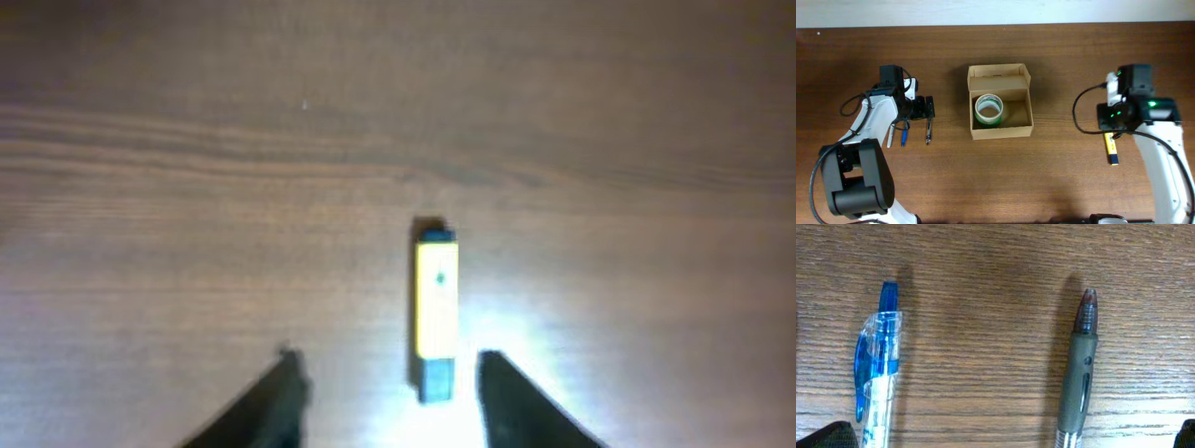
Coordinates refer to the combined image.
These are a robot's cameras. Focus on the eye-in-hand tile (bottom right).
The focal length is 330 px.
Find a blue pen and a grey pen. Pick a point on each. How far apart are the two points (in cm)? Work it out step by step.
Blue pen: at (876, 382), depth: about 11.8 cm
Grey pen: at (1079, 377), depth: about 12.6 cm
Gap in the image plane: about 7.4 cm
Depth gap = 12.6 - 11.8 = 0.8 cm
Total distance = sqrt(gap in the image plane^2 + depth gap^2) = sqrt(7.4^2 + 0.8^2) = 7.4 cm
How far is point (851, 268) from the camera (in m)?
0.120
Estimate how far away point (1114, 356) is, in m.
0.137
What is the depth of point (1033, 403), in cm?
13.7
